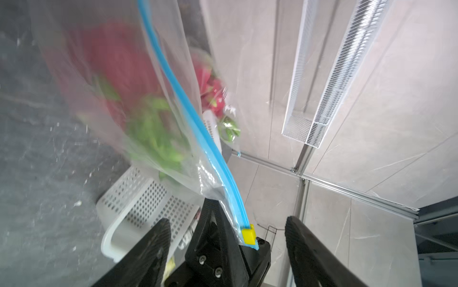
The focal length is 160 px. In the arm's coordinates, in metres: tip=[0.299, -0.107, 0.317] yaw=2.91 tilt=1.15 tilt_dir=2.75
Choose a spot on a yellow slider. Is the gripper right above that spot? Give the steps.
Yellow slider: at (248, 235)
Going straight down, the gripper lands at: (5, 118)
Offset right in the picture ≈ 0.021 m
Offset up in the picture ≈ -0.043 m
Picture right, in the arm's axes = (cos(yaw), sin(yaw)) = (cos(2.91), sin(2.91)) = (-0.973, 0.230)
Picture up, in the arm's axes = (-sin(yaw), cos(yaw)) = (-0.230, -0.973)
Move = offset right × picture right + offset up × picture up = 0.021 × (-0.973, 0.230) + (-0.043) × (-0.230, -0.973) = (-0.011, 0.047) m
Target = tip + move = (0.299, -0.107) + (-0.011, 0.047) = (0.288, -0.060) m
Length of the move = √((-0.011)² + 0.047²) = 0.048 m
Lined up (within 0.02 m)? 0.048 ≥ 0.02, so no
